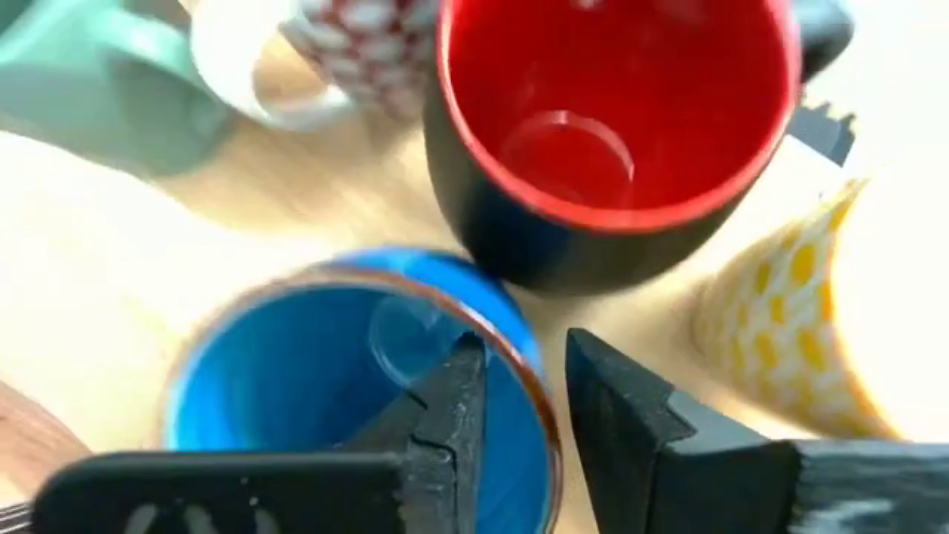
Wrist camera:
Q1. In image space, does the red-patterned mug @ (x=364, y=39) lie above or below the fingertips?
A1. Above.

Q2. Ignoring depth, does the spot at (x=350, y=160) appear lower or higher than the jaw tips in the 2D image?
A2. Higher.

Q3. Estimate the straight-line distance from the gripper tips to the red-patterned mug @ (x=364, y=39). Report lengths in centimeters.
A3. Around 11.3 cm.

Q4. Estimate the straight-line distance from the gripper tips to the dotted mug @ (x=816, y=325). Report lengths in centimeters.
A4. Around 6.7 cm.

